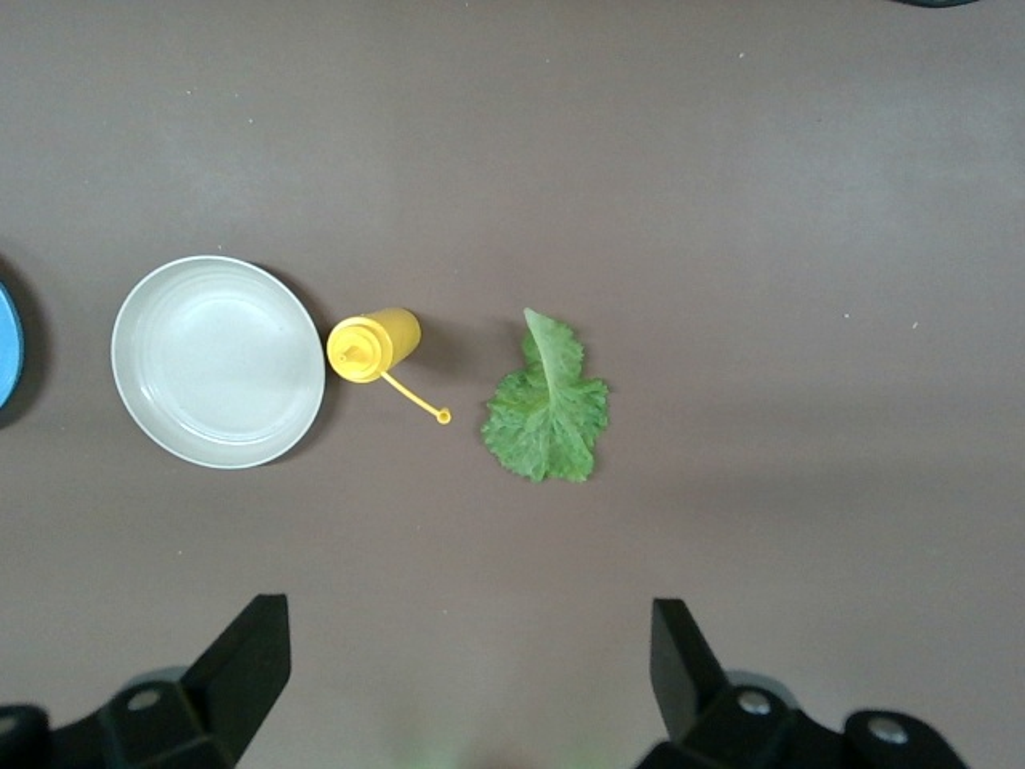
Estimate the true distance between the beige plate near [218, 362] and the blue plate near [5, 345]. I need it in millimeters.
196 mm
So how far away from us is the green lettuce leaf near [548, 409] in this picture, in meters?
0.572 m
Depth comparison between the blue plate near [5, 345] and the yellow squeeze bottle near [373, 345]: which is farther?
The blue plate
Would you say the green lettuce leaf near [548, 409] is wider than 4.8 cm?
Yes
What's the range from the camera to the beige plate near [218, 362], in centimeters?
58.4 cm
